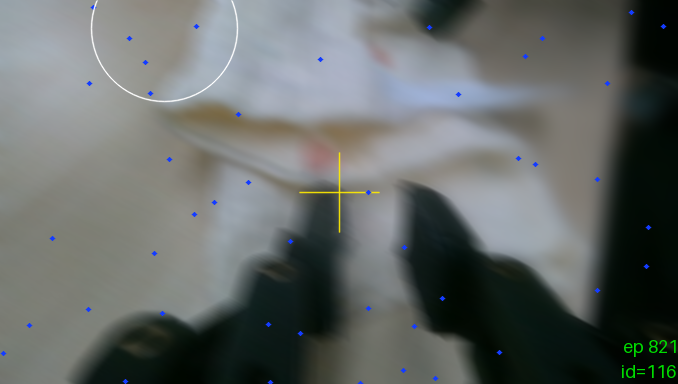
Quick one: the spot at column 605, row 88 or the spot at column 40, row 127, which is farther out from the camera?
The spot at column 605, row 88, it's more distant.
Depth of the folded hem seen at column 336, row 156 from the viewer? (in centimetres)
Close to 14.4 centimetres.
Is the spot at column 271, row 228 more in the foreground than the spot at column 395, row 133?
Yes
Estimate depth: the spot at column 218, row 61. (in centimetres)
The camera is 14.8 centimetres from the spot at column 218, row 61.
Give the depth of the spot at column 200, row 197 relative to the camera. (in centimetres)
13.4 centimetres from the camera.
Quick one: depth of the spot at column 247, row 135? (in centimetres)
The spot at column 247, row 135 sits about 13.7 centimetres away.
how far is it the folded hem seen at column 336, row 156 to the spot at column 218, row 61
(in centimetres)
Best guess: 6.6 centimetres.
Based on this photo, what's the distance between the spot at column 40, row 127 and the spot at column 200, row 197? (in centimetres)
Estimated: 7.4 centimetres.
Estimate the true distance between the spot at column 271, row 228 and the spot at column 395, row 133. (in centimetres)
About 7.6 centimetres apart.
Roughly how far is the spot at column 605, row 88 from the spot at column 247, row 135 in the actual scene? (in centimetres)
22.0 centimetres
